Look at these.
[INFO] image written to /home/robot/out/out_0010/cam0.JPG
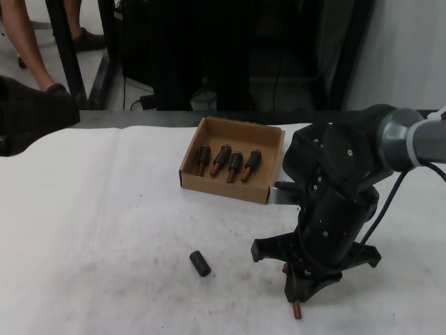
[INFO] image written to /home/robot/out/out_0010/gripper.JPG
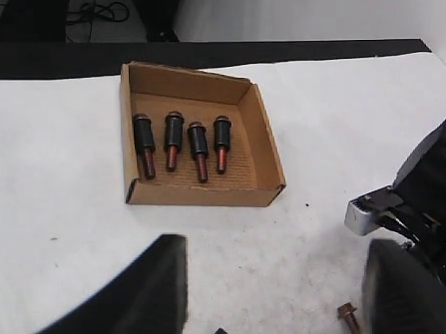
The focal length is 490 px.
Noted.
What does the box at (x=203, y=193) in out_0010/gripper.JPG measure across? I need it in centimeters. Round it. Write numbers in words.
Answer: sixteen centimetres
